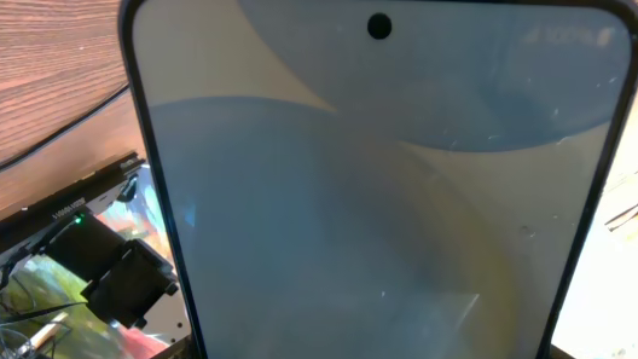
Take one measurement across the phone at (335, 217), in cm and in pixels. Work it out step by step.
Actual size ≈ 7.8 cm
Edge pixels: (164, 217), (591, 217)
Apparent size = 591 − 164 = 427 px
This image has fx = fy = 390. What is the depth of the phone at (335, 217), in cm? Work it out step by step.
Depth = focal length × actual size ÷ apparent size = 390 × 7.8 ÷ 427 = 7.1 cm
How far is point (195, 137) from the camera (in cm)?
6.7
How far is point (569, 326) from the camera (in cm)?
118.0
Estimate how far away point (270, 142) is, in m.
0.067
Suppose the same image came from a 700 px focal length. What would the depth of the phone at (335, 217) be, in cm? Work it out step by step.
Depth = focal length × actual size ÷ apparent size = 700 × 7.8 ÷ 427 = 12.8 cm
